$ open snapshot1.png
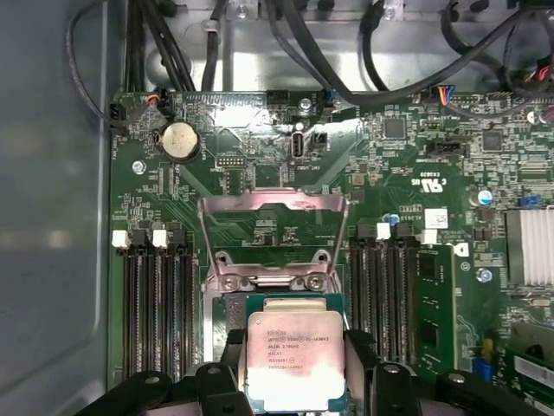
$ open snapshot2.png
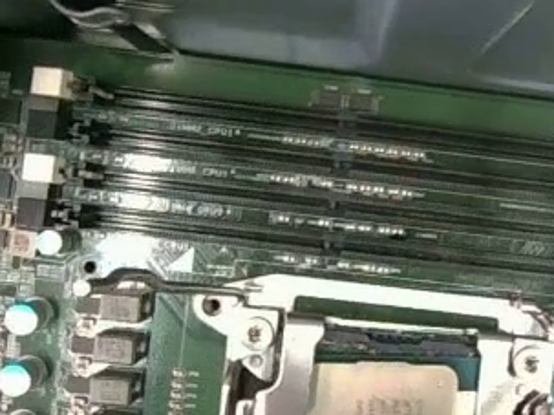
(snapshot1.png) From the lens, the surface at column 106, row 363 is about 7.4 inches away.
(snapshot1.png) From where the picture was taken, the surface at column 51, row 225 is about 5.7 inches away.
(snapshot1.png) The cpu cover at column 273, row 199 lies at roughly 7.6 inches from the camera.
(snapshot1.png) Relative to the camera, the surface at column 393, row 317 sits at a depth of 7.4 inches.
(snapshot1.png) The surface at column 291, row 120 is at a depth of 7.8 inches.
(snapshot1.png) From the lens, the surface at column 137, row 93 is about 7.7 inches away.
